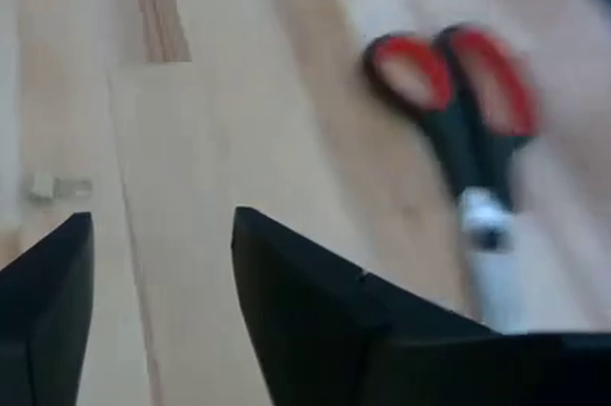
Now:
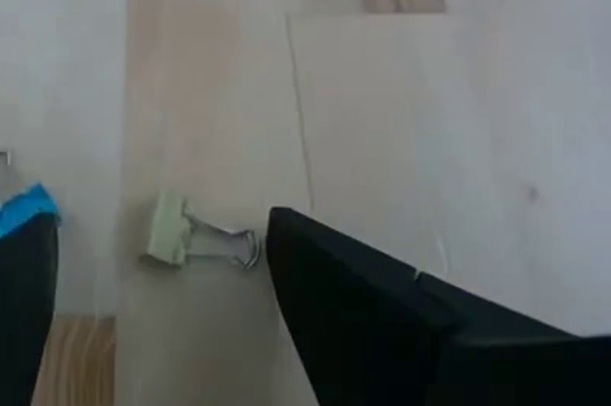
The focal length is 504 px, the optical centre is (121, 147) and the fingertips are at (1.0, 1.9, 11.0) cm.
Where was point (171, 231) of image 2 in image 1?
[45, 184]
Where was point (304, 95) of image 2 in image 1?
[115, 112]
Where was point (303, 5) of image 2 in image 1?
[113, 58]
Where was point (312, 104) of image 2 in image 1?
[119, 116]
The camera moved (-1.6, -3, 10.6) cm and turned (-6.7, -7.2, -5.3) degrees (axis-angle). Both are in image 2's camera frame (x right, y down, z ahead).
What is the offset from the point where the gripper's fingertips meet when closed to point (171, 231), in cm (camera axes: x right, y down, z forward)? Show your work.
In image 1: (45, 184)
Lens distortion: small
Without the rotation = (45, 184) rotated by (6.7, 7.2, 5.3) degrees = (109, 121)
Shift in y = 121 − 231 = -110 px
Pixels from centre = 121 − 147 = -26 px
Depth = (focal length × move down − pixels from centre × move ahead) ÷ shift = (504 × (-3) − (-26) × 10.6) ÷ (-110) = (-1512 − (-275.6)) ÷ (-110) = -1236.4 ÷ (-110) = 11.2 cm
Right of the camera = (x − centre x) × depth ÷ focal length = (171 − 121) × 11.2 ÷ 504 = 1.1 cm
Down from the camera = (y − centre y) × depth ÷ focal length = (231 − 147) × 11.2 ÷ 504 = 1.9 cm
From the fingertips = (right, down, depth) − fingertips = (1.1, 1.9, 11.2) − (1.0, 1.9, 11.0) = (0.1, 0.0, 0.2) cm
Between the fingers? yes
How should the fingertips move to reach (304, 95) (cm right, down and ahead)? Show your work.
In image 1: (115, 112)
Lens distortion: small
Without the rotation = (115, 112) rotated by (6.7, 7.2, 5.3) degrees = (185, 54)
Shift in x = 185 − 304 = -119 px
Pixels from centre = 185 − 121 = 64 px
Depth = (focal length × move right − pixels from centre × move ahead) ÷ shift = (504 × (-1.6) − 64 × 10.6) ÷ (-119) = (-806.4 − 678.4) ÷ (-119) = -1484.8 ÷ (-119) = 12.5 cm
Right of the camera = (x − centre x) × depth ÷ focal length = (304 − 121) × 12.5 ÷ 504 = 4.5 cm
Down from the camera = (y − centre y) × depth ÷ focal length = (95 − 147) × 12.5 ÷ 504 = -1.3 cm
From the fingertips = (right, down, depth) − fingertips = (4.5, -1.3, 12.5) − (1.0, 1.9, 11.0) = (3.5, -3.2, 1.5) cm
Between the fingers? no
